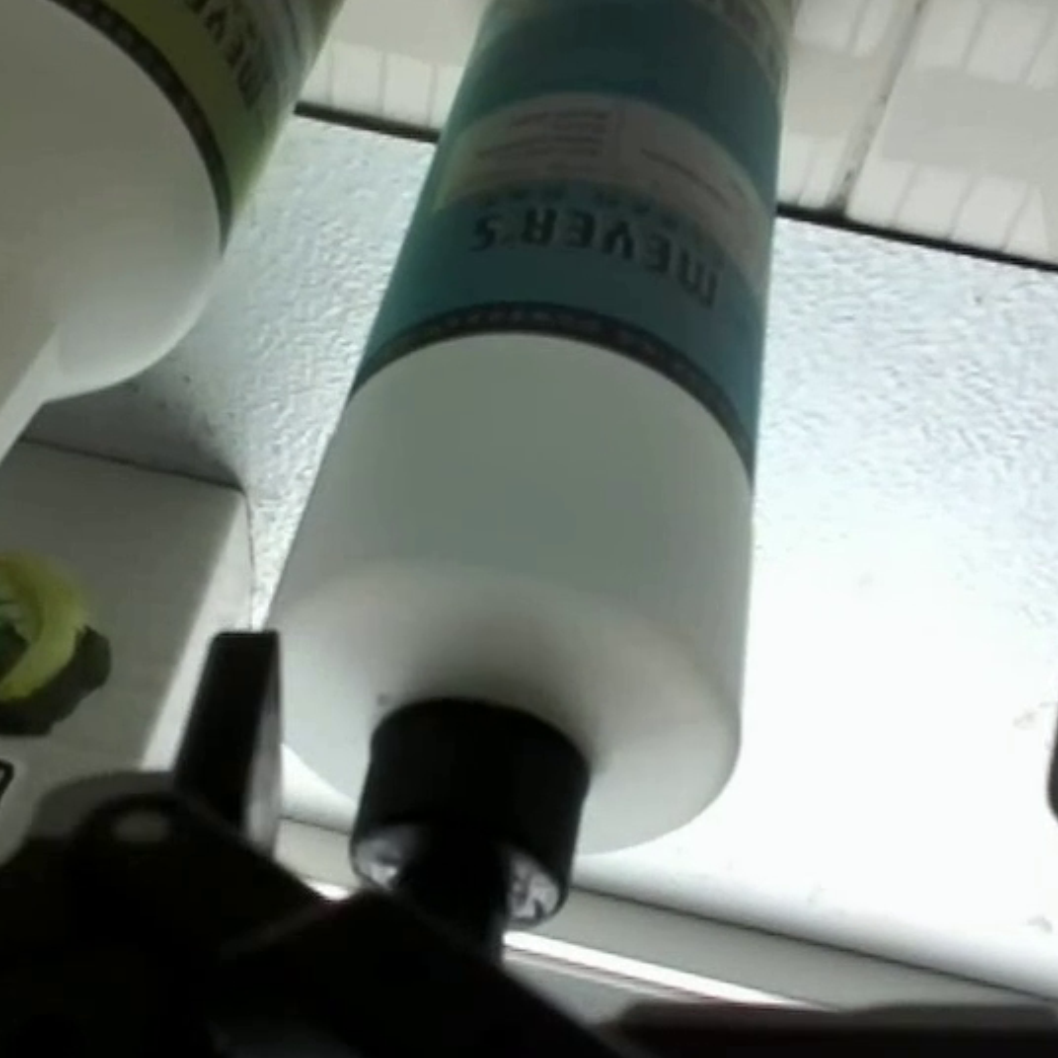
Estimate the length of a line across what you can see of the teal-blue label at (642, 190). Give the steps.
True size ≈ 5.4 cm
Edge pixels: (439, 148), (771, 218)
Size in the image = sqrt((771 - 439)^2 + (218 - 148)^2) = 339 px
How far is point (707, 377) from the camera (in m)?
0.194
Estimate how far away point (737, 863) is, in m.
0.532
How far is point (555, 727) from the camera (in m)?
0.173
